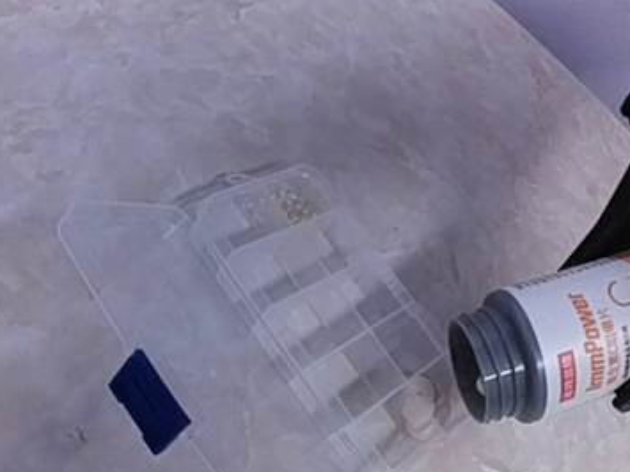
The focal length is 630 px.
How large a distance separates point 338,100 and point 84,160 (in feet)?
0.510

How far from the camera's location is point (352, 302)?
267mm

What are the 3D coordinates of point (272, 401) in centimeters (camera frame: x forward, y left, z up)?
(22.2, 1.5, -6.0)

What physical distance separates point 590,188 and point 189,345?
339 millimetres

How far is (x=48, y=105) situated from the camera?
0.252m

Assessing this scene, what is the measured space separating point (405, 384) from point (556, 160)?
258 mm

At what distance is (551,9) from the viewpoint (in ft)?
2.034

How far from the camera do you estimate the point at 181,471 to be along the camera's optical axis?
0.627ft

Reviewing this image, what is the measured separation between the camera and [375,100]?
1.196ft

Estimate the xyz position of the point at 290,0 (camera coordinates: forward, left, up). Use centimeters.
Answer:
(39.0, 1.6, 15.3)

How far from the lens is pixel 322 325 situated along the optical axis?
0.252 m

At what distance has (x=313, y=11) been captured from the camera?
0.394 meters

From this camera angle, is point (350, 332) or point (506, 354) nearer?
point (506, 354)

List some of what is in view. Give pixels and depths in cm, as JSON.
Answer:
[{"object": "pills", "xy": [281, 204], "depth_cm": 28.0}, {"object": "bottle", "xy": [582, 336], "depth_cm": 19.1}, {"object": "pill box", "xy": [329, 350], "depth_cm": 24.7}]

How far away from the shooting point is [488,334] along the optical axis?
0.198 m

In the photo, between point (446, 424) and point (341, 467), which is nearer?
point (341, 467)

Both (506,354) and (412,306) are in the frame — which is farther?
(412,306)

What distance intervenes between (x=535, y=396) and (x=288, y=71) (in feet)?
0.741
